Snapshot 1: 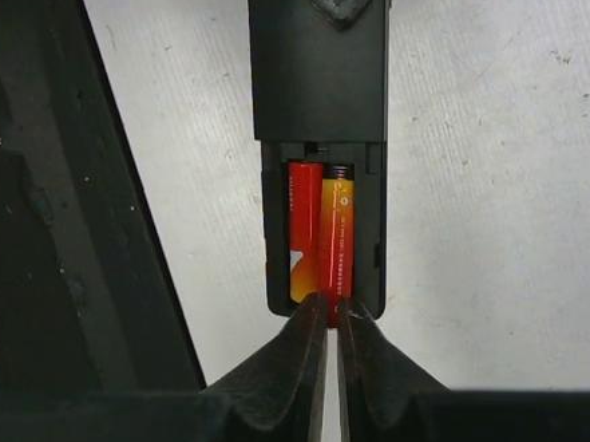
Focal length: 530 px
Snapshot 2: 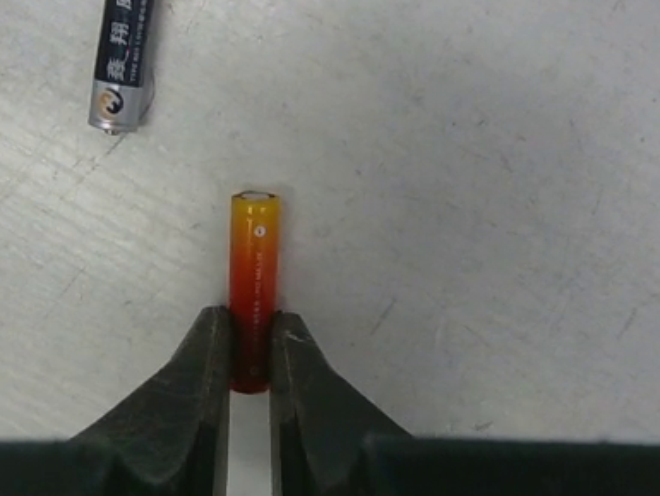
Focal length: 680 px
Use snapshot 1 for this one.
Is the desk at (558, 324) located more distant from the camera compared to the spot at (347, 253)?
yes
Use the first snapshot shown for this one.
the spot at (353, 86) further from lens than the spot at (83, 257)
no
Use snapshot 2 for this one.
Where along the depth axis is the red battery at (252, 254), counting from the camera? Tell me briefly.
Maybe 0.137 m.
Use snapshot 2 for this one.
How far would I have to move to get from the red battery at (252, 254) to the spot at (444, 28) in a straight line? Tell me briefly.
Approximately 0.059 m.
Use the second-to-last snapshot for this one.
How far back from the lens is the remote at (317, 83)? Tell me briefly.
Maybe 0.147 m.
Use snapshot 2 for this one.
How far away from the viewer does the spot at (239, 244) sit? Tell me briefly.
Close to 0.137 m.
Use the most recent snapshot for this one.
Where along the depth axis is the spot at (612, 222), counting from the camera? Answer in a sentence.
It's roughly 0.146 m from the lens.
